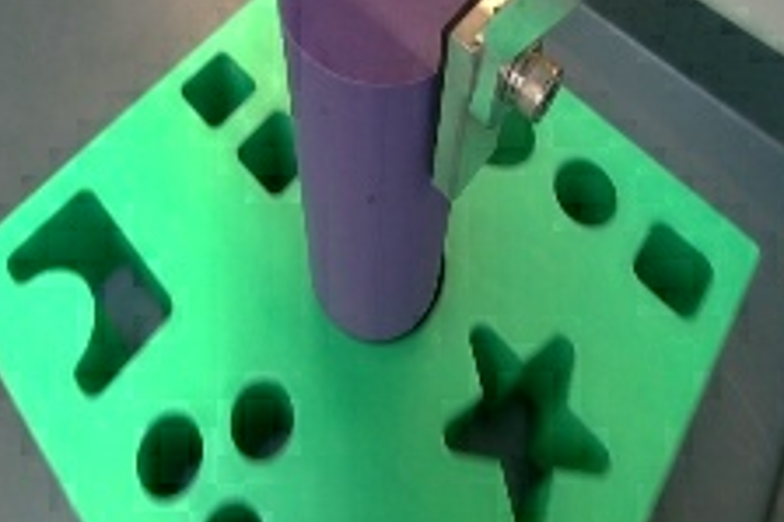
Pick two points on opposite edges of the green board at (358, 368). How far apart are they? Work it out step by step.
Actual size ~ 25.1 cm
Endpoints: (8, 220), (656, 494)
Size in pixels = sqrt((656 - 8)**2 + (494 - 220)**2) = 704 px
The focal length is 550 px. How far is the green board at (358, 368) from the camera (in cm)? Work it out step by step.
Distance from the camera = focal length * actual size / size in pixels = 550 * 25.1 / 704 = 19.6 cm
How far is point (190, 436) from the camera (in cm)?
20.2
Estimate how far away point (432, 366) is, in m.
0.197
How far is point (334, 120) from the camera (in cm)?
12.2
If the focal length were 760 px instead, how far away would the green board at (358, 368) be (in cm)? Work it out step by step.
Distance from the camera = focal length * actual size / size in pixels = 760 * 25.1 / 704 = 27.1 cm
